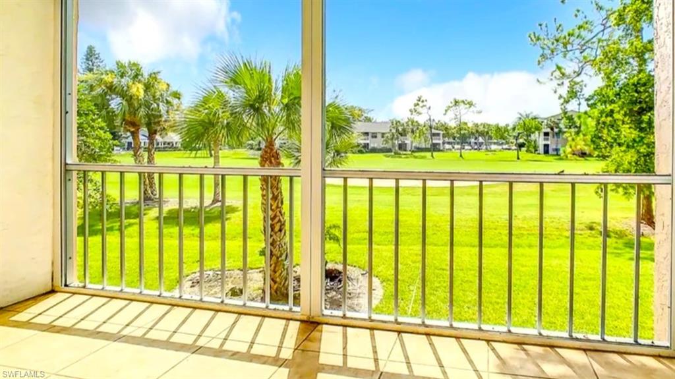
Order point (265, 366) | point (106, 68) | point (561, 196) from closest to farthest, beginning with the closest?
1. point (265, 366)
2. point (561, 196)
3. point (106, 68)

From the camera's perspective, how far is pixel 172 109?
9.33 feet

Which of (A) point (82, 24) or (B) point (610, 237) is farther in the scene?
(A) point (82, 24)

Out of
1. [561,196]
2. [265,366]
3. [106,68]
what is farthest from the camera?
[106,68]

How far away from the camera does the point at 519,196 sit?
2.42 metres

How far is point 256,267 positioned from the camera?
289 cm

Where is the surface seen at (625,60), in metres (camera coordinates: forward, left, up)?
(2.39, -1.51, 0.68)

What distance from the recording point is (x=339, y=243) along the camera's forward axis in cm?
268

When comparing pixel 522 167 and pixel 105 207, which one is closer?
pixel 522 167

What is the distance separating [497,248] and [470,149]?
1.87 ft

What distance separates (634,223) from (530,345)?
821mm

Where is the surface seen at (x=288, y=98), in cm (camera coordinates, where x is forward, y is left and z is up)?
(267, 29, 53)

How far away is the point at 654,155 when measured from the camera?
7.66 ft

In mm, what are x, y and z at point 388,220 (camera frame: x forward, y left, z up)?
(2643, -297, -180)

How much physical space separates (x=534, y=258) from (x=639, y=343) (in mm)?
596

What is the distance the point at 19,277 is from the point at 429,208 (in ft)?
8.25

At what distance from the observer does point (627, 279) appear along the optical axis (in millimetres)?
2359

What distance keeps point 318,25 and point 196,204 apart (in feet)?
4.40

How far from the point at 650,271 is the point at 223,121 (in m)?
2.48

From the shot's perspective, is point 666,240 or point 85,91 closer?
point 666,240

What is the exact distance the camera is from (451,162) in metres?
2.41

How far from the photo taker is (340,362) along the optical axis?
2047 millimetres

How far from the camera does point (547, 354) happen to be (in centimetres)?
214
